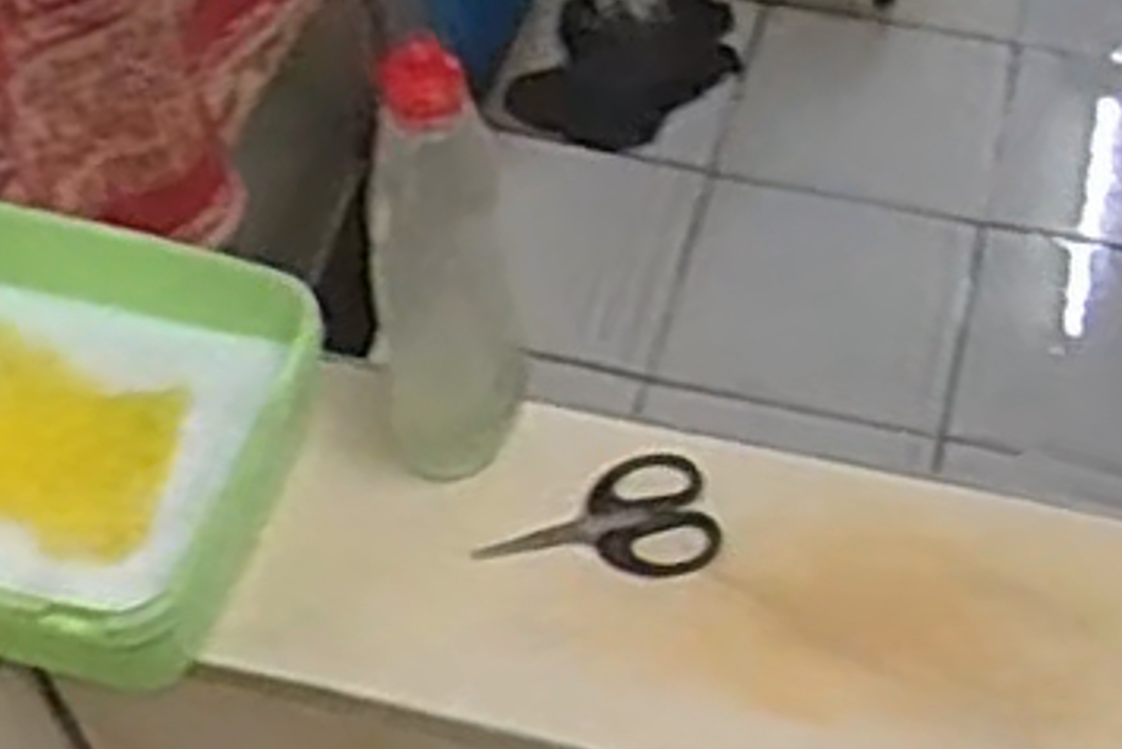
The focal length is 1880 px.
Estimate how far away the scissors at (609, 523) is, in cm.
83.9
